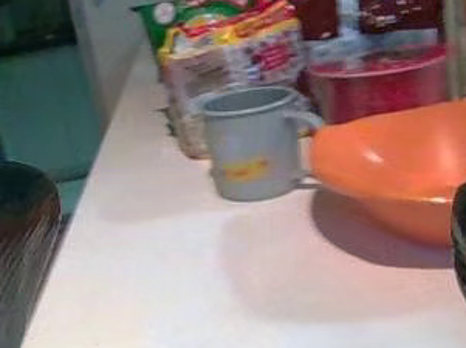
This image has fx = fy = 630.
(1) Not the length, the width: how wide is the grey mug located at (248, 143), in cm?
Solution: Maybe 9.5 centimeters.
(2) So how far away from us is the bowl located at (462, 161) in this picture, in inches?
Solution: 18.0 inches or so.
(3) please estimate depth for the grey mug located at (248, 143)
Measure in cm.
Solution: About 50.0 centimeters.
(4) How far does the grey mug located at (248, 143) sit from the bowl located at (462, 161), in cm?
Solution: roughly 15.9 centimeters
